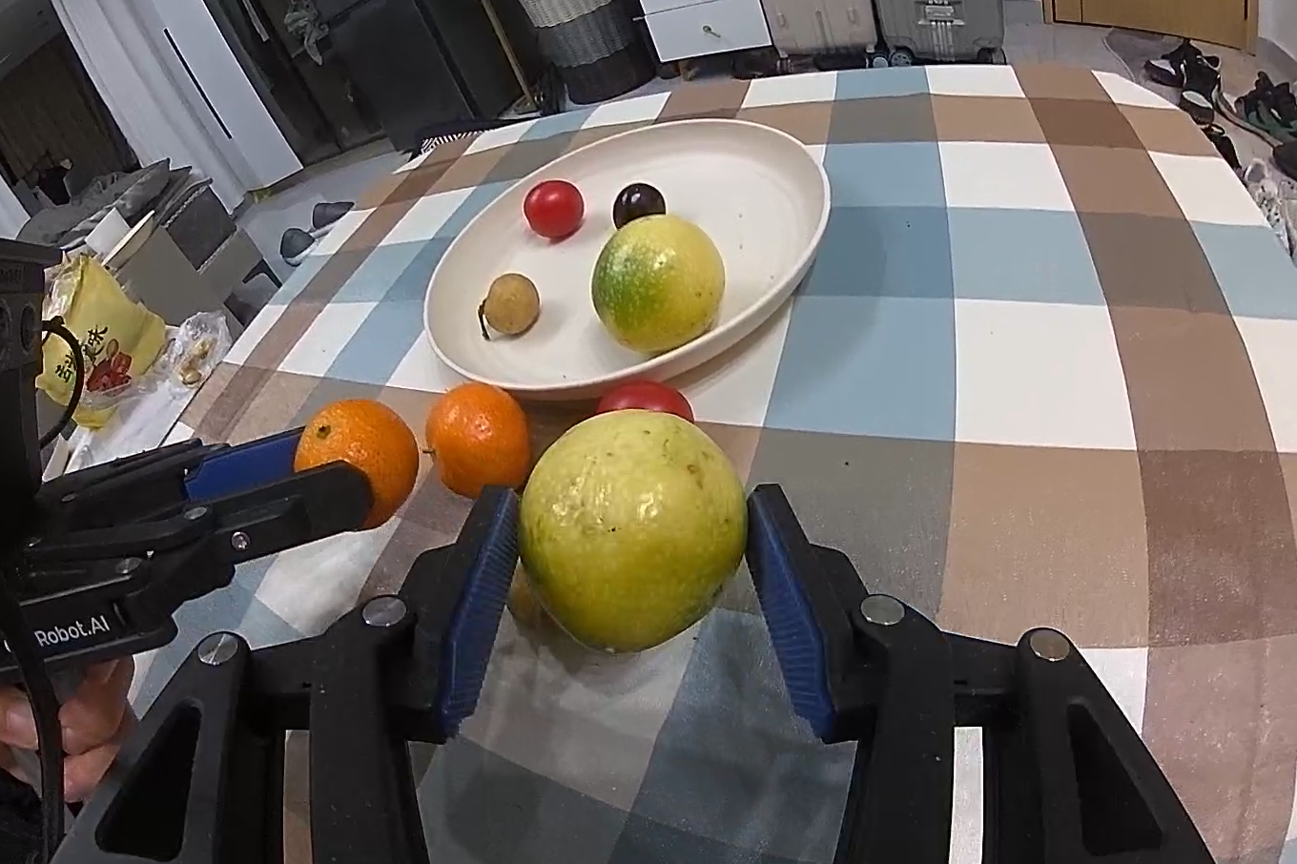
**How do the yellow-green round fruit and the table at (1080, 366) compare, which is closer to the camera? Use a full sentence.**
In this photo, of the yellow-green round fruit and the table, the one closer to the camera is the yellow-green round fruit.

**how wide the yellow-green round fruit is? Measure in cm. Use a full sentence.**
A grasp on the yellow-green round fruit requires a jaw opening of about 4.6 centimeters.

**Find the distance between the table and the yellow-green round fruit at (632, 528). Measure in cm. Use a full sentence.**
The estimated distance from the yellow-green round fruit to the table is 16.9 centimeters.

